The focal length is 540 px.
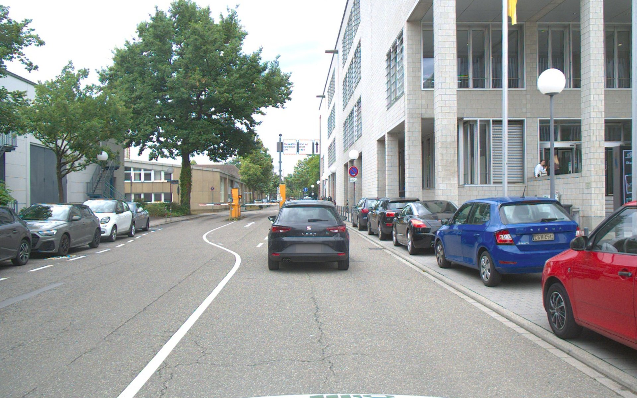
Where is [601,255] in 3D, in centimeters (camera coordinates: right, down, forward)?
(268, 55, 517)

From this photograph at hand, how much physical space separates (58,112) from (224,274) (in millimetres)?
20284

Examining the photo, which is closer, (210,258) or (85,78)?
(210,258)

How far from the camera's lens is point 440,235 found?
11.7 meters

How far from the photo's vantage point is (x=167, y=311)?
7.27m

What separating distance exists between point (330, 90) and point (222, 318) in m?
71.7

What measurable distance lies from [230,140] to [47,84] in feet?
76.2

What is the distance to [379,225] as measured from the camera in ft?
63.1

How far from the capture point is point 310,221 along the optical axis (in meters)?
10.6

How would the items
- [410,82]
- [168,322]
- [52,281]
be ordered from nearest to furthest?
[168,322] < [52,281] < [410,82]

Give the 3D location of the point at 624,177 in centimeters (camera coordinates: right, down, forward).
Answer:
(782, -45, 1394)

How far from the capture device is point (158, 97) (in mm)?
44347

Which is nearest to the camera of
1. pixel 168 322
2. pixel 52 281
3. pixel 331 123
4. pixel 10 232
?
pixel 168 322

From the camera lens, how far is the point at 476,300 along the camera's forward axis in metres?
8.17

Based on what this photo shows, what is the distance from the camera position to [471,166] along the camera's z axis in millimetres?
27532

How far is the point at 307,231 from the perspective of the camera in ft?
34.6

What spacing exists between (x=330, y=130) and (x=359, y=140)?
34133 mm

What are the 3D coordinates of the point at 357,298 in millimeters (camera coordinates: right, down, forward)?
(509, 1504, 8187)

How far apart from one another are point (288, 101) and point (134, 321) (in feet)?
149

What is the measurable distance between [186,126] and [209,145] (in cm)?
847

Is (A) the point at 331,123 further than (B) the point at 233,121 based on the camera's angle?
Yes

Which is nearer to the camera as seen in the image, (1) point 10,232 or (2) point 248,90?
(1) point 10,232

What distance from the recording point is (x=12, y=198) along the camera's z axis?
56.5 ft
